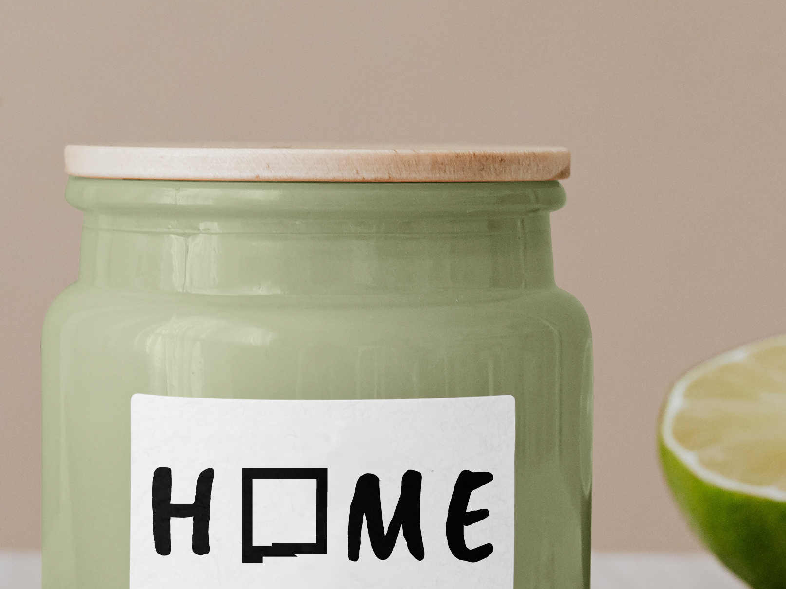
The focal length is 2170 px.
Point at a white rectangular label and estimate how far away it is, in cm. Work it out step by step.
Position in the image: (320, 515)
Edges: (131, 515), (510, 515)
Span in pixels = 510 - 131 = 379 px
Physical span ≈ 6.4 cm
Depth = focal length × physical span / span in pixels = 2170 × 6.4 / 379 = 36.6 cm
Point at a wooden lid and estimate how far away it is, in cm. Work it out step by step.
Position in the image: (320, 164)
Edges: (63, 160), (569, 164)
Span in pixels = √((569 - 63)² + (164 - 160)²) = 506 px
Physical span ≈ 8.4 cm
Depth = focal length × physical span / span in pixels = 2170 × 8.4 / 506 = 36.0 cm
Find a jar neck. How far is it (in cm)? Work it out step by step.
Position in the image: (316, 235)
Edges: (83, 235), (550, 243)
Span in pixels = √((550 - 83)² + (243 - 235)²) = 467 px
Physical span ≈ 7.9 cm
Depth = focal length × physical span / span in pixels = 2170 × 7.9 / 467 = 36.7 cm
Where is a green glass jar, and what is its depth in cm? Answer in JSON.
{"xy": [324, 435], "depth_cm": 36.0}
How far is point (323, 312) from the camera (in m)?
0.362
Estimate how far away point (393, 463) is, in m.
0.363
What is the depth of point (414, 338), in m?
0.361
